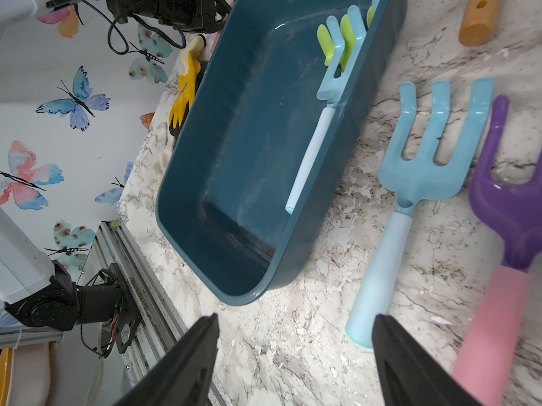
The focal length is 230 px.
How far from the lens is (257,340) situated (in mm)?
261

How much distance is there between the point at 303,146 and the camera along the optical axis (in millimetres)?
275

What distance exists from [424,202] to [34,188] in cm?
81.6

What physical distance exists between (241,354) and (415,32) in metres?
0.378

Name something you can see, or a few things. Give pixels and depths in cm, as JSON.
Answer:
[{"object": "purple fork", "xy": [538, 211], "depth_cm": 13.2}, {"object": "blue fork", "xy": [419, 175], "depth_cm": 18.2}]

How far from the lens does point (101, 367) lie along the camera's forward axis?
0.479 meters

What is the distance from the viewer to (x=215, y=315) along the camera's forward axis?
0.098 metres

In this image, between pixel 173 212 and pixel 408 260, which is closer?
pixel 408 260

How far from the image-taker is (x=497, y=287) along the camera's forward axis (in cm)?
13.1

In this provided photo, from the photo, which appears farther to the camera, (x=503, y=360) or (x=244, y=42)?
(x=244, y=42)

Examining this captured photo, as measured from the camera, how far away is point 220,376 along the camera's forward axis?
28.5 centimetres

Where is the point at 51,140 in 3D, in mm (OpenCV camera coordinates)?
(-527, -141, 591)

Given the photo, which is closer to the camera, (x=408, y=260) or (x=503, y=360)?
(x=503, y=360)

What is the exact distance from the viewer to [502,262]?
136 millimetres

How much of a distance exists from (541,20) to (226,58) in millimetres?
317

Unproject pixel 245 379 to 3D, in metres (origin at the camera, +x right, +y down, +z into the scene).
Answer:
(-0.028, 0.186, 0.261)

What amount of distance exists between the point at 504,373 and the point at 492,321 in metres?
0.025

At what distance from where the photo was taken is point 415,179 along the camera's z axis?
0.600 feet
